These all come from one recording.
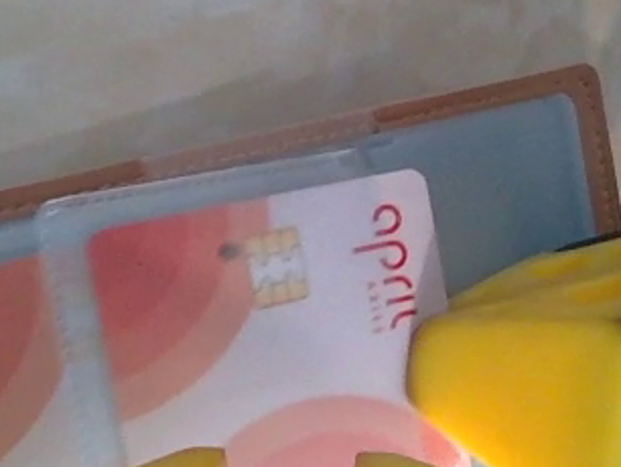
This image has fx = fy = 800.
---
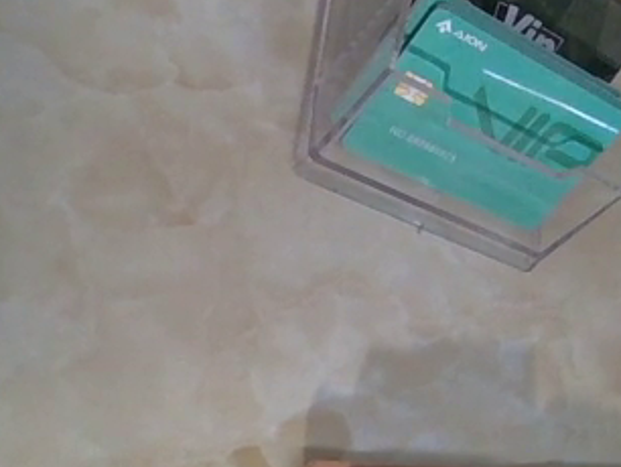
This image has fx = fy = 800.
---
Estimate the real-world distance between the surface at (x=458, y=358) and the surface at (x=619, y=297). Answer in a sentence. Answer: That's roughly 95 millimetres.
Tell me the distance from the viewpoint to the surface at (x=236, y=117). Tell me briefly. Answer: Maybe 250 millimetres.
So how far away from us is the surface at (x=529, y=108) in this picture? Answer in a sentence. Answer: That's 261 millimetres.
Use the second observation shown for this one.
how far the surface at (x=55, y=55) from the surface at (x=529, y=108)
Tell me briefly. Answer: ~149 millimetres
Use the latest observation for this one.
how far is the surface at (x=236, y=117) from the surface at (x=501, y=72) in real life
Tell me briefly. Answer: roughly 85 millimetres
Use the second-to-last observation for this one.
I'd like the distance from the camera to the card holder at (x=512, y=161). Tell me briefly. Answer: Roughly 151 millimetres from the viewpoint.
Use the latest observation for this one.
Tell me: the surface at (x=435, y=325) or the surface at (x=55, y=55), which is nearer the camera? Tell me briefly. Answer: Closer: the surface at (x=55, y=55)
